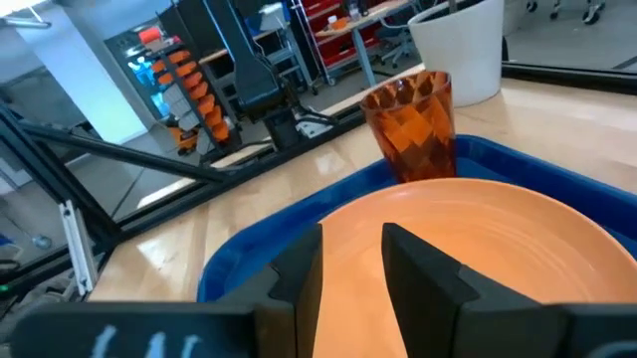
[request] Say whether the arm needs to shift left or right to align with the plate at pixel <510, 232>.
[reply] right
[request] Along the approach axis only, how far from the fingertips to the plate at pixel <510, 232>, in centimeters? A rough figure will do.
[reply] around 11 cm
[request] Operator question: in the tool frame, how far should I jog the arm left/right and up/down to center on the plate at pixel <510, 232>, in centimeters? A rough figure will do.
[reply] 13 cm to the right, then 6 cm down
